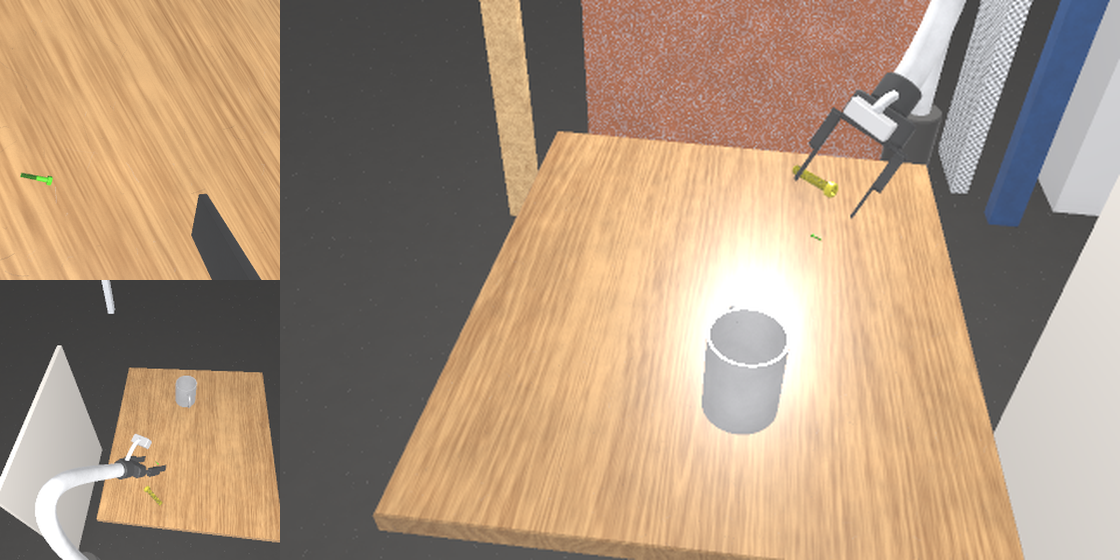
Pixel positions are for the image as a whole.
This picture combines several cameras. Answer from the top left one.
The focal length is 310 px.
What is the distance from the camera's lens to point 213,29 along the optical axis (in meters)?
0.274

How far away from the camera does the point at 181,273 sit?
19.5cm

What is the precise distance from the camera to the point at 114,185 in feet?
0.627

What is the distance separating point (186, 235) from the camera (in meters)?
0.204

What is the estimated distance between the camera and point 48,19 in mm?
204

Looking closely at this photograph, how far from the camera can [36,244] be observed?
0.528 ft

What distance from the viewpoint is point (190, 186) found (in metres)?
0.216

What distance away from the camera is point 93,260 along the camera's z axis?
0.566ft
